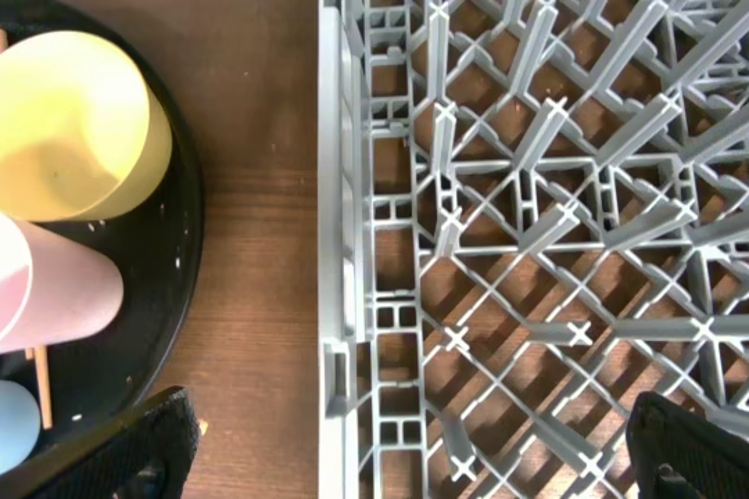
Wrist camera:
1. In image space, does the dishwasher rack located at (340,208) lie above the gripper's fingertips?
Yes.
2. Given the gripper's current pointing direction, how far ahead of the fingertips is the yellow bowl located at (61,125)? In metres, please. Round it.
0.25
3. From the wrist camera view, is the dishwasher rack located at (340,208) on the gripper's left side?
Yes.
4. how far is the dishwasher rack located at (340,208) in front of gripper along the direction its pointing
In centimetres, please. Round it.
12
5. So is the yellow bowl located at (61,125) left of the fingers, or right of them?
left
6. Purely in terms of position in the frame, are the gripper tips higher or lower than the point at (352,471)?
Higher.
